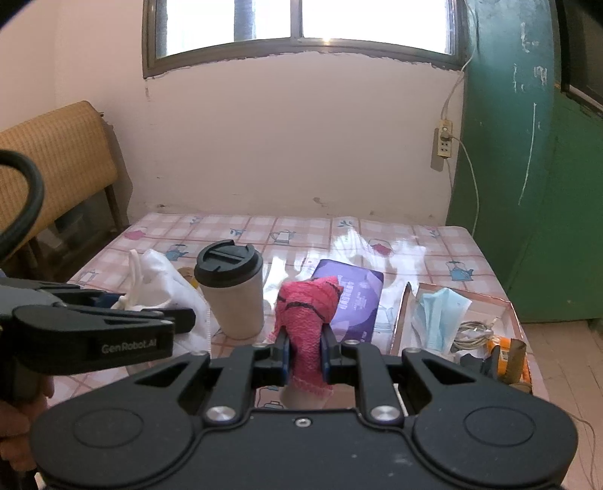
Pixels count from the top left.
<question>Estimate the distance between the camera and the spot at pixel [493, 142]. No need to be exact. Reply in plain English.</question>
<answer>The spot at pixel [493, 142] sits 74 cm from the camera.</answer>
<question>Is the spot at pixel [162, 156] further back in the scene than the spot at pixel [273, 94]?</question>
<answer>yes</answer>
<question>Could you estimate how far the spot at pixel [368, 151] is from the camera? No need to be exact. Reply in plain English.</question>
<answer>Along the camera's viewing axis, the spot at pixel [368, 151] is 112 cm out.</answer>
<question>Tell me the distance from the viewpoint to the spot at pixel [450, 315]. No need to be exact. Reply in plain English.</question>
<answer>Seen from the camera, the spot at pixel [450, 315] lies at a depth of 32 cm.</answer>
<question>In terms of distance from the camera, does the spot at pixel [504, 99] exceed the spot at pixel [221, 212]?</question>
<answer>no</answer>
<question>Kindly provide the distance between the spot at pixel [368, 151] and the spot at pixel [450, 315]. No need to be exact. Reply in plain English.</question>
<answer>Measured point to point, the spot at pixel [368, 151] and the spot at pixel [450, 315] are 98 cm apart.</answer>
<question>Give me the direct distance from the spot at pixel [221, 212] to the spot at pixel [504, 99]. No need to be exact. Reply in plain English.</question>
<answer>The estimated distance from the spot at pixel [504, 99] to the spot at pixel [221, 212] is 131 cm.</answer>
